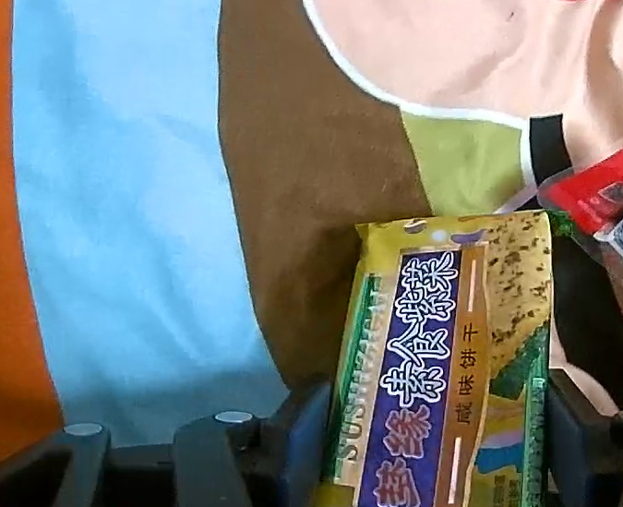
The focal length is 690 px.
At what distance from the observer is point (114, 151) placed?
0.180m

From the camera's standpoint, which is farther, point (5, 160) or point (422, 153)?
point (422, 153)

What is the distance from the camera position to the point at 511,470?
4.93 inches

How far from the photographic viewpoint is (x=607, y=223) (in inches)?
7.68

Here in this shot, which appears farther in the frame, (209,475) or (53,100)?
(53,100)

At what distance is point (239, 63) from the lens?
199 mm

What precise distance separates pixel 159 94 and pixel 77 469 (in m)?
0.122

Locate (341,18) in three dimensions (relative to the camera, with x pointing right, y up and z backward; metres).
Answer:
(0.008, 0.075, -0.215)

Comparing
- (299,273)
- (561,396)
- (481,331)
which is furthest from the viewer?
(299,273)

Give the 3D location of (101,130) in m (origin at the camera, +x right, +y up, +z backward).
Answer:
(-0.057, 0.032, -0.179)

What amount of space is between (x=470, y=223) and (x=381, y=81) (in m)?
0.073

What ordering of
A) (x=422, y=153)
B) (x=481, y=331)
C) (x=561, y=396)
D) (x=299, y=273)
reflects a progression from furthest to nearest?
(x=422, y=153), (x=299, y=273), (x=481, y=331), (x=561, y=396)

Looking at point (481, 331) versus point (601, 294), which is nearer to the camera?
point (481, 331)

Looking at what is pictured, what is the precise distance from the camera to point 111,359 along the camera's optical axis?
0.163 meters

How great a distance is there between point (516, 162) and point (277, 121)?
0.286 ft

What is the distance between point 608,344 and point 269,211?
0.110 metres

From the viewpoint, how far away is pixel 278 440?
0.111m

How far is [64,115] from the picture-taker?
6.84 inches

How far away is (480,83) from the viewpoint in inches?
9.12

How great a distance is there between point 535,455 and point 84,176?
0.129m

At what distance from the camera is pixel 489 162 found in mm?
229

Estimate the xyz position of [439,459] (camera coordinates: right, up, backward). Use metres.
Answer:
(0.024, -0.041, -0.132)

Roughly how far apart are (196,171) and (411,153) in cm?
7.2
